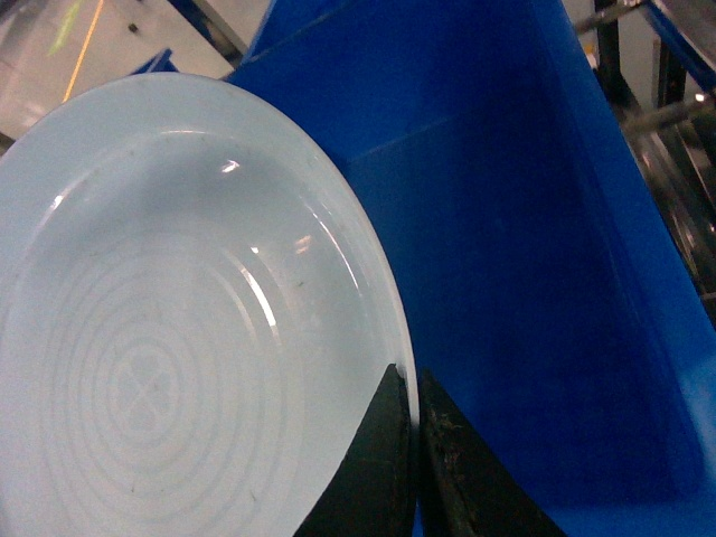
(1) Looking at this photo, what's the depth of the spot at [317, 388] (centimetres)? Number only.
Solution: 11.7
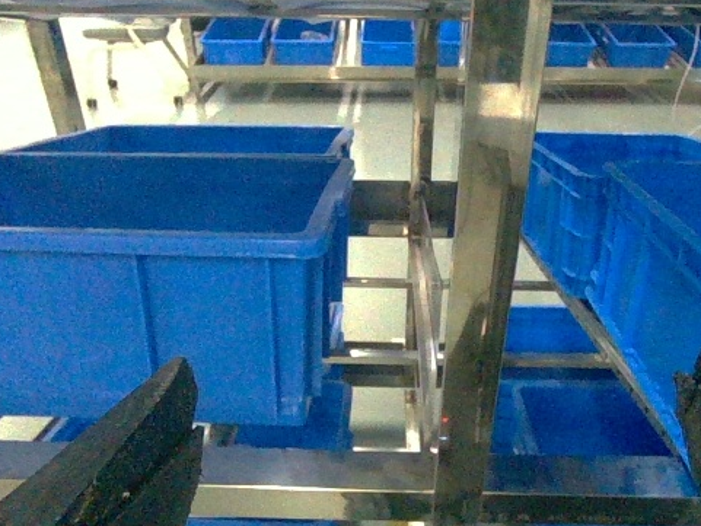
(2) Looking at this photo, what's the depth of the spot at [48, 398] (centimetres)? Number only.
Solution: 51.2
